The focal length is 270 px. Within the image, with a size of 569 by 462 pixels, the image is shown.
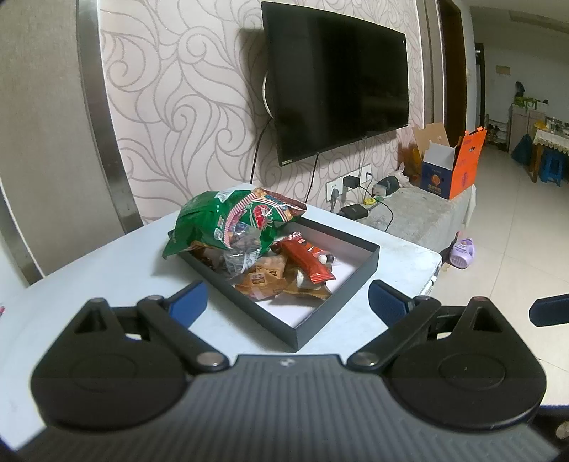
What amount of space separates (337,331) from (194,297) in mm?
214

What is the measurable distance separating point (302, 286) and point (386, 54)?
1.19 m

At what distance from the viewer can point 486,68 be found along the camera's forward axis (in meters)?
3.33

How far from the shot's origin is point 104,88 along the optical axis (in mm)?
429

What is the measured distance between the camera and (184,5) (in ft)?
1.66

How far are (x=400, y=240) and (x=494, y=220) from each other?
7.227 feet

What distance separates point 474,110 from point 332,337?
387.8 cm

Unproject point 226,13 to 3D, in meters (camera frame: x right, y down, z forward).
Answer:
(-0.184, -0.619, 0.594)

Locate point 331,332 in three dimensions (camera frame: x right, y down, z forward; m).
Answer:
(0.050, 0.128, 0.283)

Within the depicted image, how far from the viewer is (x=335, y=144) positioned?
954 millimetres

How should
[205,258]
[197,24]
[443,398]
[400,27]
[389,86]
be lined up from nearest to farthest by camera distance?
1. [443,398]
2. [205,258]
3. [197,24]
4. [389,86]
5. [400,27]

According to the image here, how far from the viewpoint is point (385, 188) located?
1.32 meters

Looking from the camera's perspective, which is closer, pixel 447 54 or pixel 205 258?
pixel 205 258

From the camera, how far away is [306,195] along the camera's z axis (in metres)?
1.04

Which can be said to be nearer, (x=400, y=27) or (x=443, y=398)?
(x=443, y=398)

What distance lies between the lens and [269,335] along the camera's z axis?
0.913 feet

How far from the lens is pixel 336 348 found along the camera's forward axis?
0.859 ft

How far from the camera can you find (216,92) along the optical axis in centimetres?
68.2

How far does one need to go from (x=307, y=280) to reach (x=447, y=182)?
125.1 cm

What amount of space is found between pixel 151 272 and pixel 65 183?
0.34 meters

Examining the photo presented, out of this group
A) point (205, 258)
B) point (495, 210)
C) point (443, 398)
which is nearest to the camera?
point (443, 398)

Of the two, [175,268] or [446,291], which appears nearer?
[175,268]

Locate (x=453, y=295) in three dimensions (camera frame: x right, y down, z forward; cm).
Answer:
(95.2, 42.7, 126.9)
